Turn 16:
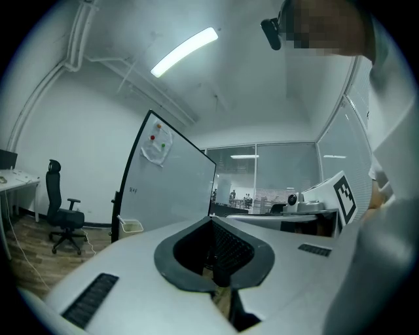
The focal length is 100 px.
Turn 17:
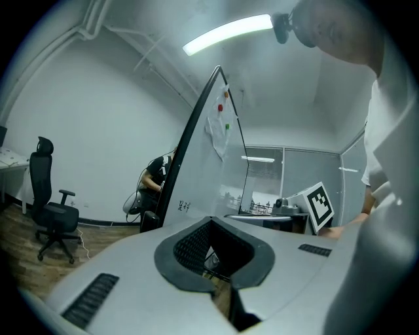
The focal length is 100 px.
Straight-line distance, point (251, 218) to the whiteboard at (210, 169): 0.24 metres.
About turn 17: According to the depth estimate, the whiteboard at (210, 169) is 0.35 metres from the camera.
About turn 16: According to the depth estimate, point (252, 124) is 2.16 metres from the camera.
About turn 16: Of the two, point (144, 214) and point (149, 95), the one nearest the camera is point (144, 214).
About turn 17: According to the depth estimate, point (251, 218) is 0.13 metres from the camera.
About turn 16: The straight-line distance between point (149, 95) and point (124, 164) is 1.88 metres.
